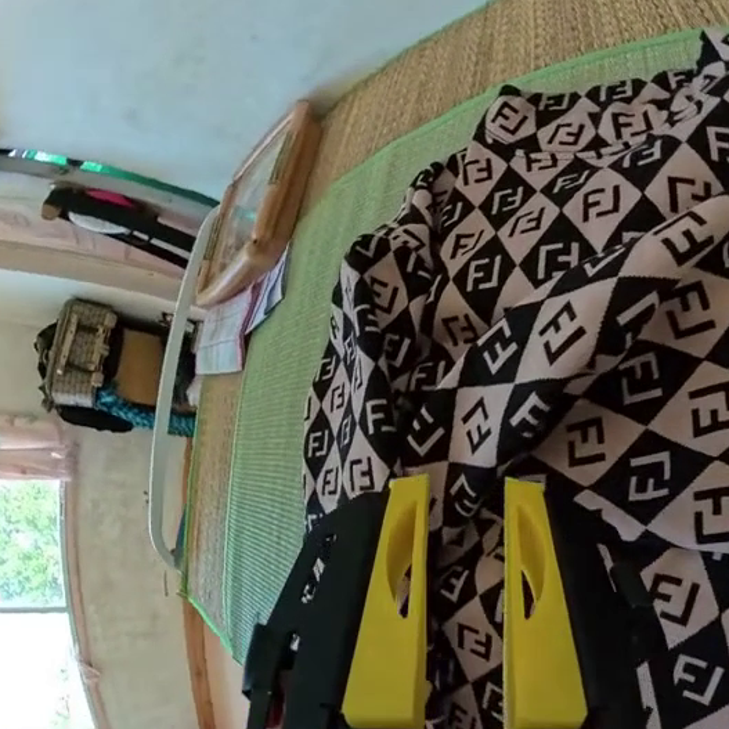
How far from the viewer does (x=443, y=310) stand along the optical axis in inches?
8.73

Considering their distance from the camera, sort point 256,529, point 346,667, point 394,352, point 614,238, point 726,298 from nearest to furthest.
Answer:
point 346,667 < point 726,298 < point 614,238 < point 394,352 < point 256,529

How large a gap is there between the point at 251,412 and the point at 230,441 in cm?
7.4

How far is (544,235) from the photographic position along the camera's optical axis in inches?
7.11

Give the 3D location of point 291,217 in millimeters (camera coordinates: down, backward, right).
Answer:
(-194, -519, -101)

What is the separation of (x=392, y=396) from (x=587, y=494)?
4.56 inches

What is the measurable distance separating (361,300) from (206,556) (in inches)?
18.48

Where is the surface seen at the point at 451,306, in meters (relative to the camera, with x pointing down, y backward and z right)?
(-0.033, -0.218, 0.047)

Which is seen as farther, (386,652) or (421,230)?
(421,230)

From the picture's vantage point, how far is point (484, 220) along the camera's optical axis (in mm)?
220

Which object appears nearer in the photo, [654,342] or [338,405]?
[654,342]

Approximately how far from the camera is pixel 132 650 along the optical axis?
1981 mm

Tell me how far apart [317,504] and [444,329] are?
0.440ft

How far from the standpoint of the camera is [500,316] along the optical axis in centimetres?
19.0

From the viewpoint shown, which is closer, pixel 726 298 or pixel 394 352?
pixel 726 298

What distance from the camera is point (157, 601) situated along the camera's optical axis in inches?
86.24

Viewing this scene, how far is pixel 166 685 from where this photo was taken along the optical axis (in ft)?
6.679

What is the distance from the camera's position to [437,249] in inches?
9.48

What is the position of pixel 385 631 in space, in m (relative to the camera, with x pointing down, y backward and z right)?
(0.050, -0.062, 0.002)

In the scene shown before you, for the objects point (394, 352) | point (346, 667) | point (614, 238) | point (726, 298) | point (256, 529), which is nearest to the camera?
point (346, 667)

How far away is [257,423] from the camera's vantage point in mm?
435

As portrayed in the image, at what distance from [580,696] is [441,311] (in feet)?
0.658

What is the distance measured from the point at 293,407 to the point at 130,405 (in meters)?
1.864
